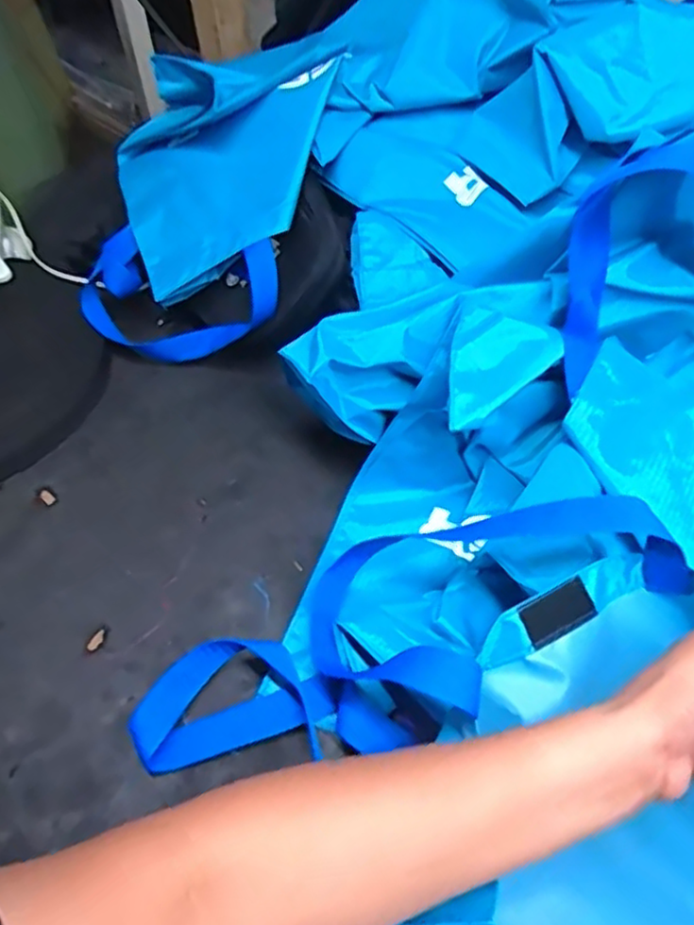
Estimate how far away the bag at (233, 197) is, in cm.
65.3
